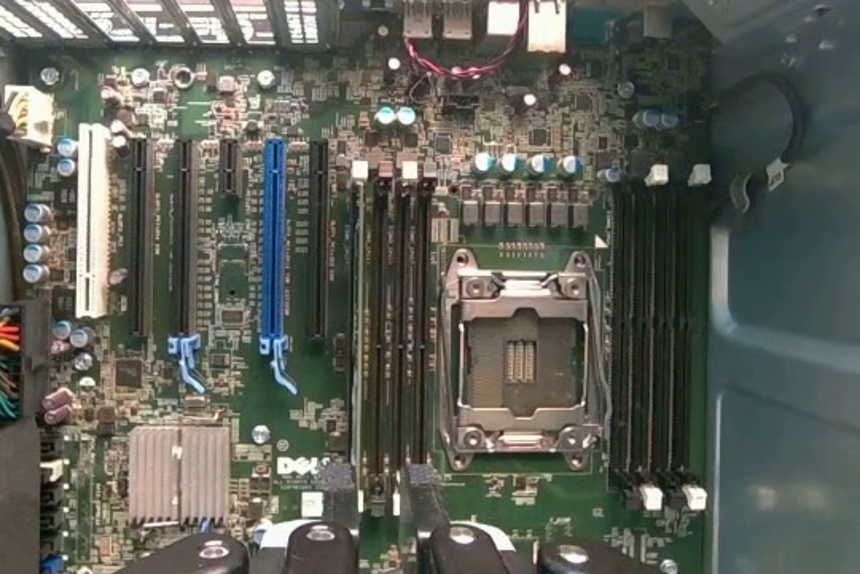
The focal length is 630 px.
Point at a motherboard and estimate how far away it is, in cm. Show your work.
Position in the image: (306, 262)
Edge pixels: (53, 306), (704, 306)
Size in pixels = 704 - 53 = 651 px
True size ~ 30.8 cm
Depth = focal length * true size / size in pixels = 630 * 30.8 / 651 = 29.8 cm
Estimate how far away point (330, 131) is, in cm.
29.5
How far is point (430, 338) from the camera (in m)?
0.295
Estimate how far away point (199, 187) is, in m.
0.293
